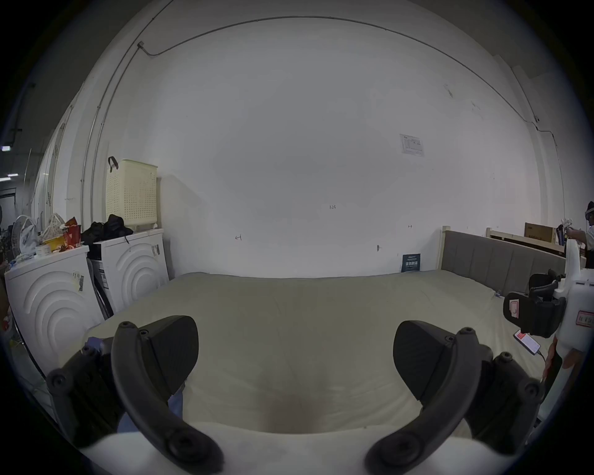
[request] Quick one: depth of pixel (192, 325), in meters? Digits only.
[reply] 0.080
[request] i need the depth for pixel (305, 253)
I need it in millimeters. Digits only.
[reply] 1164
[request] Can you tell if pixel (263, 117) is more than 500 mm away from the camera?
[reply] yes
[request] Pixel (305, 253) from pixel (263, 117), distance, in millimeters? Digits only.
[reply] 1011
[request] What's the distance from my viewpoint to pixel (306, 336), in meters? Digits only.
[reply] 0.549
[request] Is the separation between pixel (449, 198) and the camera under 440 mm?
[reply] no
